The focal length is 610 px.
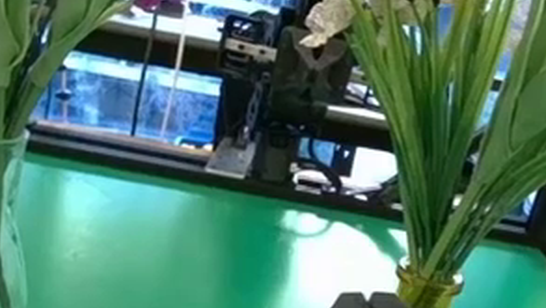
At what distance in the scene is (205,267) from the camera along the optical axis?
1.764 feet

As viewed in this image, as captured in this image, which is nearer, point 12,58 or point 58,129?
point 12,58

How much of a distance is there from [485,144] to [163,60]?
94.2 cm

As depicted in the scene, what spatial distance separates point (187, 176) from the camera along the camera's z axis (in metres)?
0.766

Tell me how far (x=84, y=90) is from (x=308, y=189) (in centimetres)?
221.2

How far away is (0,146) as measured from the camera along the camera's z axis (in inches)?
12.07

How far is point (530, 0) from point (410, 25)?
0.049m

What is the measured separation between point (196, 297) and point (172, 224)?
153 mm

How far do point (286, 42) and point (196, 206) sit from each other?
0.677 feet

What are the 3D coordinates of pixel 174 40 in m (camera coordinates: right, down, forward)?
(-0.176, -0.201, 1.123)

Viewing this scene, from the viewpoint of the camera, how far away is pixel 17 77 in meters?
0.310

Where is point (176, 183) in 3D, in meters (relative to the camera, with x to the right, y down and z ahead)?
(-0.117, 0.038, 0.745)

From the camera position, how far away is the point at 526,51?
0.233 metres

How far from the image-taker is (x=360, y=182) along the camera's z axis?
85.4cm

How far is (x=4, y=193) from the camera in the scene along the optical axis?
12.63 inches

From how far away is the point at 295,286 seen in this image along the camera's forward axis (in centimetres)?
53.1

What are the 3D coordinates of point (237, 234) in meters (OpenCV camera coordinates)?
(-0.036, 0.084, 0.626)

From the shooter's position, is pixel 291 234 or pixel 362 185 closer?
pixel 291 234

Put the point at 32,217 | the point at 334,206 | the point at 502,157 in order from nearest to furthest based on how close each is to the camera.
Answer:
1. the point at 502,157
2. the point at 32,217
3. the point at 334,206

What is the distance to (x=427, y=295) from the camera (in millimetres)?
270

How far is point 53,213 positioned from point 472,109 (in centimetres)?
45.4

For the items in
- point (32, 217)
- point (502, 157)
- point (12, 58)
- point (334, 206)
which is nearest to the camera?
point (502, 157)
